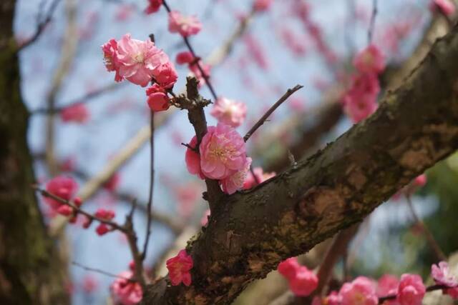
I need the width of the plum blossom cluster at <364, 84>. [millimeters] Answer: About 21 mm, judging by the image.
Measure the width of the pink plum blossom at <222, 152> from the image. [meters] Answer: About 0.024 m, judging by the image.
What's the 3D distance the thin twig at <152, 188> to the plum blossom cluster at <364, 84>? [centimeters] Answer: ~19.4 cm
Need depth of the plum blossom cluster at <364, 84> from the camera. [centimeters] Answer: 54.7 cm.
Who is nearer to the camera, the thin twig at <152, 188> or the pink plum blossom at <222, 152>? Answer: The pink plum blossom.
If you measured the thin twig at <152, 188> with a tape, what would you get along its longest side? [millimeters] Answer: Best guess, 82 mm.
